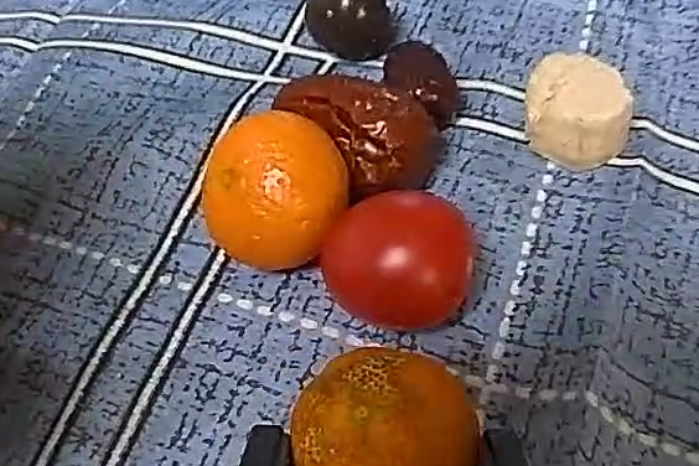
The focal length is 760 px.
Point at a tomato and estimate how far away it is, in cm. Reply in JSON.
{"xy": [395, 260], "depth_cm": 15.2}
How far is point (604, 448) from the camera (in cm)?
14.6
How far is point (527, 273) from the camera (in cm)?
17.4
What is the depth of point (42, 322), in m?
0.178
